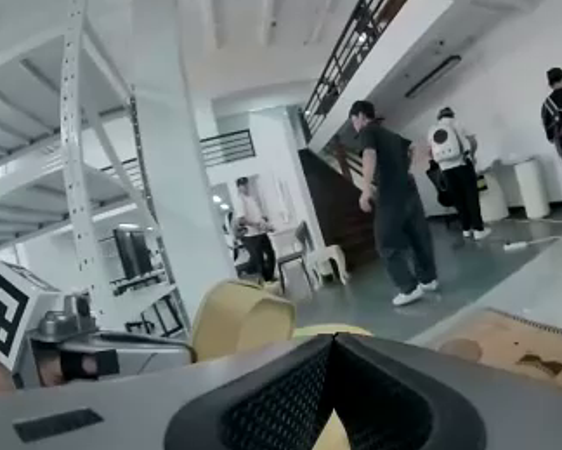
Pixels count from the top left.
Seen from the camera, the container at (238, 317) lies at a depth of 8.6 inches.
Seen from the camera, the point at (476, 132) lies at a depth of 114.7 inches.
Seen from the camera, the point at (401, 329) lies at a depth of 58.4 inches.
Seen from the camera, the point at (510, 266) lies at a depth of 59.2 inches.
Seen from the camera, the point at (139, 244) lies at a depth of 108.8 inches.
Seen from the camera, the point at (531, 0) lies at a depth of 57.4 inches.
